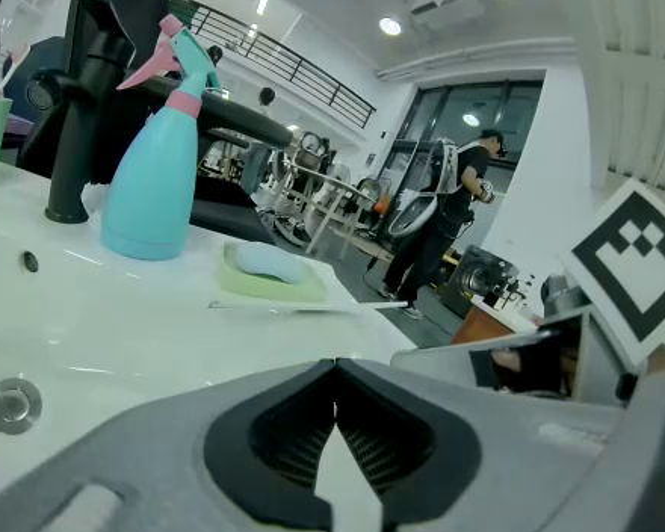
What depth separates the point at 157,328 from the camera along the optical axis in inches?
5.13

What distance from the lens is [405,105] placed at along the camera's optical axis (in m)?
4.710

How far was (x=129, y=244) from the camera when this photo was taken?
158 mm

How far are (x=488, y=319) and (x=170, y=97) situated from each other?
116.1 centimetres

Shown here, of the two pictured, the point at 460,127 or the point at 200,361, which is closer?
the point at 200,361

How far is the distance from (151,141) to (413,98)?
6501mm

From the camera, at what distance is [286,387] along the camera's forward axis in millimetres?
80

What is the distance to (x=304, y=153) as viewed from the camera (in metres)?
2.364

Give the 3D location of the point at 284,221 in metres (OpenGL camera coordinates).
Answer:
(-0.487, 0.452, -2.267)

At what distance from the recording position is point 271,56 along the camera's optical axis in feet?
12.406

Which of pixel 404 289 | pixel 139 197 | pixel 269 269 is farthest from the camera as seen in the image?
pixel 404 289

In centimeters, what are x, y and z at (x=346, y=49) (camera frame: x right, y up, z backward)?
(34.5, 541.8, -429.7)

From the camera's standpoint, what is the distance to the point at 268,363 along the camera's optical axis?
0.155 metres

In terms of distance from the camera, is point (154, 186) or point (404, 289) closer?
point (154, 186)

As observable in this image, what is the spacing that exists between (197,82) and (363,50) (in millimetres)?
6841

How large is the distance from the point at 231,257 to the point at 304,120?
6.014 m

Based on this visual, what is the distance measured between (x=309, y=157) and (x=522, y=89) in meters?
4.550

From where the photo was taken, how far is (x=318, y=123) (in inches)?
202.59

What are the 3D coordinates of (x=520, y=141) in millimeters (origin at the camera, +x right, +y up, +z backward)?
(3333, 2148, -2985)

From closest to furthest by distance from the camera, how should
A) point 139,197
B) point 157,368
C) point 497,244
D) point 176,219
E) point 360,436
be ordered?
point 360,436
point 157,368
point 139,197
point 176,219
point 497,244

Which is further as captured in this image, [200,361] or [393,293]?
[393,293]

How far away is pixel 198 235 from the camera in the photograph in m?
0.249

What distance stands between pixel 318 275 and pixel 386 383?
0.226 metres
